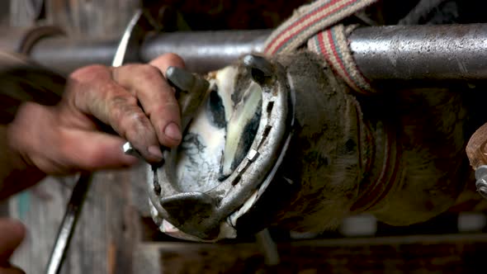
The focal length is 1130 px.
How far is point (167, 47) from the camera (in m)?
1.26
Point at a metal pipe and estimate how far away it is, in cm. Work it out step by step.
Pixel: (173, 42)
Endpoints: (32, 54), (262, 42)
Span in pixels = sqrt((262 - 32)^2 + (54 - 42)^2) = 230 px
Physical span: about 25.5 cm
Distance = focal length * physical span / span in pixels = 1130 * 25.5 / 230 = 125.3 cm
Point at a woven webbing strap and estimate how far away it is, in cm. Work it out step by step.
Pixel: (340, 56)
Endpoints: (322, 31), (366, 93)
Span in pixels = sqrt((366 - 322)^2 + (93 - 31)^2) = 76 px
Physical span: about 6.3 cm
Distance = focal length * physical span / span in pixels = 1130 * 6.3 / 76 = 93.7 cm
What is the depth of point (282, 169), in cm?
86.9
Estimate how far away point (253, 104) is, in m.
0.92
